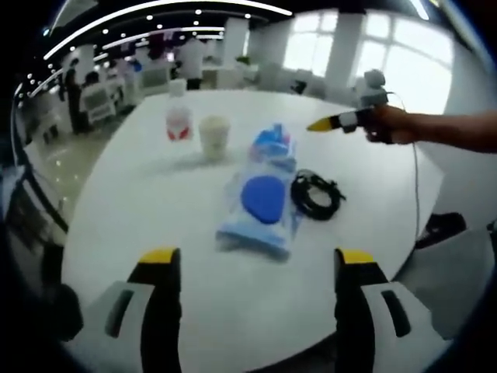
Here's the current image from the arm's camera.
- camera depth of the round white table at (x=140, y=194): 253 millimetres
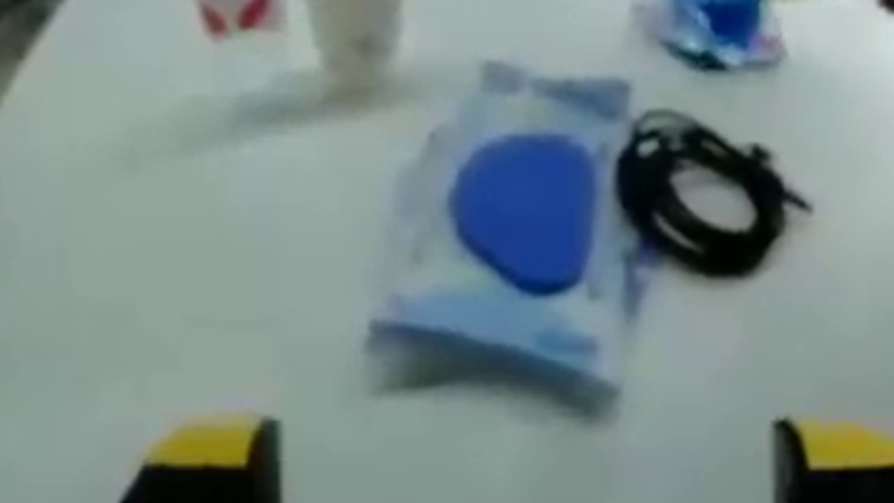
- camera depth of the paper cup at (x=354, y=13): 297 millimetres
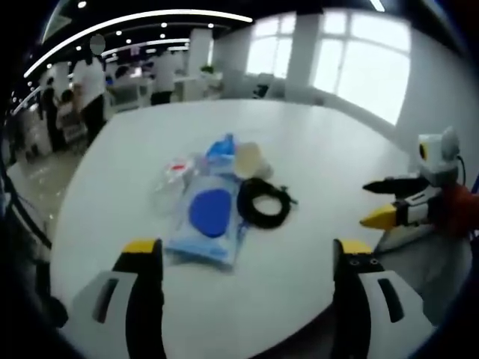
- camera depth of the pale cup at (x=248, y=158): 312 millimetres
